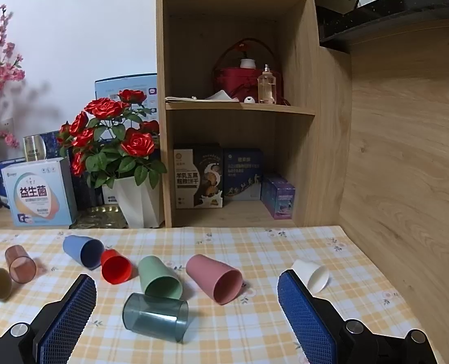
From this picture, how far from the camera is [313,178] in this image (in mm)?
719

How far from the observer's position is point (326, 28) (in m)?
0.57

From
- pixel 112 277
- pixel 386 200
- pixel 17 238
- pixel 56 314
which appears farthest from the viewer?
pixel 17 238

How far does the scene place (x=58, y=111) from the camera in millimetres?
890

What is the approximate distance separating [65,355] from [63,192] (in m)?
0.81

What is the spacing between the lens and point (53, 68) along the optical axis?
830 millimetres

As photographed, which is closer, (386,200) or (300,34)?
(386,200)

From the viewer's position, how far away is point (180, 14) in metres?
0.77

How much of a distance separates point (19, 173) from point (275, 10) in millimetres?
1059

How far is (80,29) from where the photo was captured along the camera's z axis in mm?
802

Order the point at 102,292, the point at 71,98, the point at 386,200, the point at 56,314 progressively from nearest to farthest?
the point at 56,314
the point at 102,292
the point at 386,200
the point at 71,98

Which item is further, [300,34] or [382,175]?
[300,34]

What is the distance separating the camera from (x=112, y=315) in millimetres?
371

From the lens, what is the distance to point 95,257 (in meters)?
0.51

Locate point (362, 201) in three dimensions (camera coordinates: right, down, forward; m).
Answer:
(0.395, 0.041, 0.635)

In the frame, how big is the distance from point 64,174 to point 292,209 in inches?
30.93

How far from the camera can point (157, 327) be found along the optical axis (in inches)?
12.33

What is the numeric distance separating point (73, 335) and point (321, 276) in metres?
0.50

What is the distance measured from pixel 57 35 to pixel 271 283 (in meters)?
1.23

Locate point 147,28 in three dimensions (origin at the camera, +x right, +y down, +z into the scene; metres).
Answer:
(-0.279, -0.637, 0.850)

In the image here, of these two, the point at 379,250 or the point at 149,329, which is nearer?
the point at 149,329

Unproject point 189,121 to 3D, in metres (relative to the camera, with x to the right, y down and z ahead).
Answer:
(-0.128, -0.237, 0.958)

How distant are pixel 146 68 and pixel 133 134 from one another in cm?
46.7
